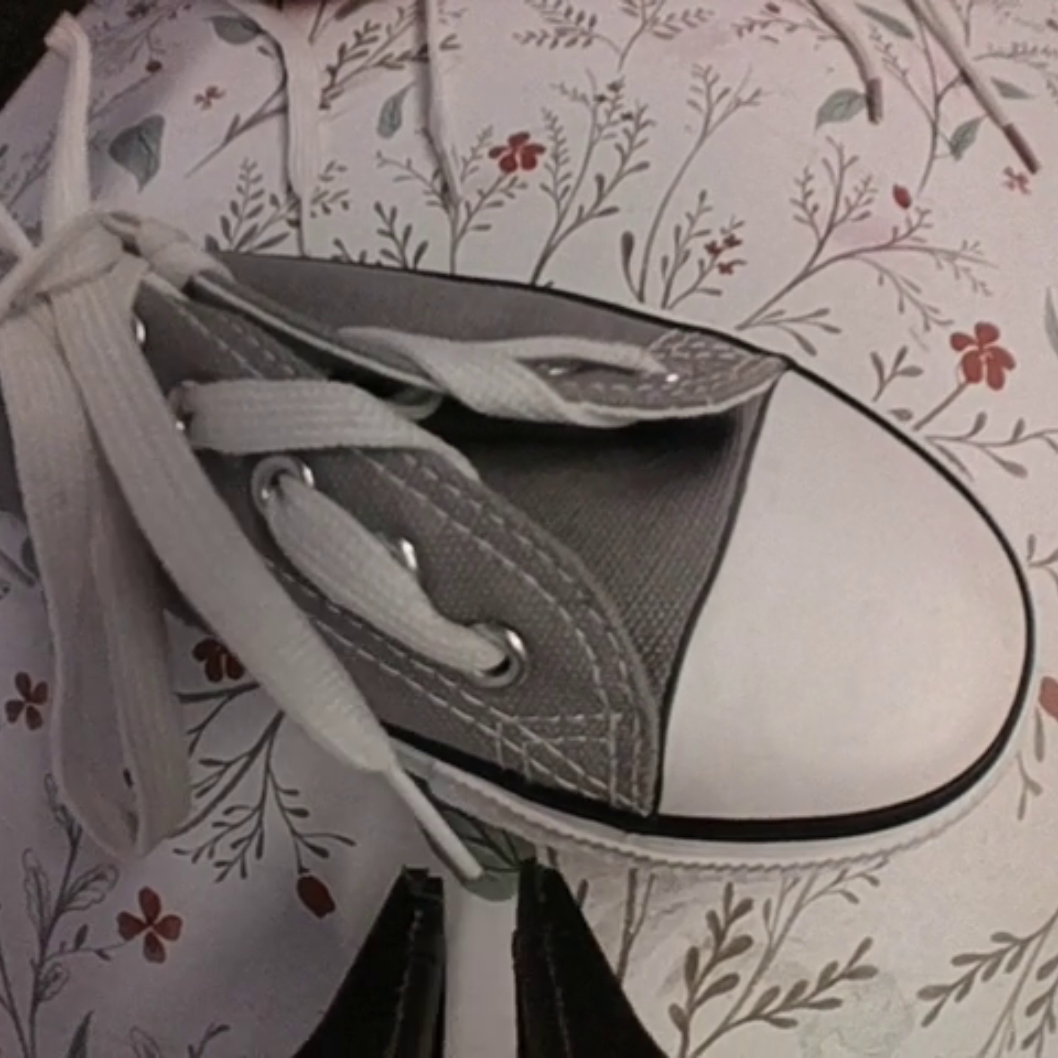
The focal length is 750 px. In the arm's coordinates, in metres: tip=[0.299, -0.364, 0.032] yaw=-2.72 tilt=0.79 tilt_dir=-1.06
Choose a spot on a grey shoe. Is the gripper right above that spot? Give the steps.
Grey shoe: pixel (746, 616)
Where the gripper would land: (497, 872)
Error right in the picture ≈ 0.033 m
Error up in the picture ≈ 0.035 m
Picture right, in the arm's axes = (cos(yaw), sin(yaw)) = (cos(-2.72), sin(-2.72)) = (-0.912, -0.409)
Picture up, in the arm's axes = (-sin(yaw), cos(yaw)) = (0.409, -0.912)
Move = error right · picture right + error up · picture up = 0.033 · (-0.912, -0.409) + 0.035 · (0.409, -0.912) = (-0.016, -0.045) m
New position = tip + move = (0.299, -0.364) + (-0.016, -0.045) = (0.283, -0.409) m
Distance to move = √((-0.016)² + (-0.045)²) = 0.048 m
Lined up (within 0.02 m)? 0.048 ≥ 0.02, so no
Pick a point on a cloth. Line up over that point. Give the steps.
Cloth: pixel (668, 159)
Where the gripper would land: (497, 872)
Error right in the picture ≈ 0.045 m
Error up in the picture ≈ 0.159 m
Picture right, in the arm's axes = (cos(yaw), sin(yaw)) = (cos(-2.72), sin(-2.72)) = (-0.912, -0.409)
Picture up, in the arm's axes = (-sin(yaw), cos(yaw)) = (0.409, -0.912)
Move = error right · picture right + error up · picture up = 0.045 · (-0.912, -0.409) + 0.159 · (0.409, -0.912) = (0.024, -0.163) m
New position = tip + move = (0.299, -0.364) + (0.024, -0.163) = (0.323, -0.527) m
Distance to move = √(0.024² + (-0.163)²) = 0.165 m
Already lined up (within 0.02 m)? 0.165 ≥ 0.02, so no
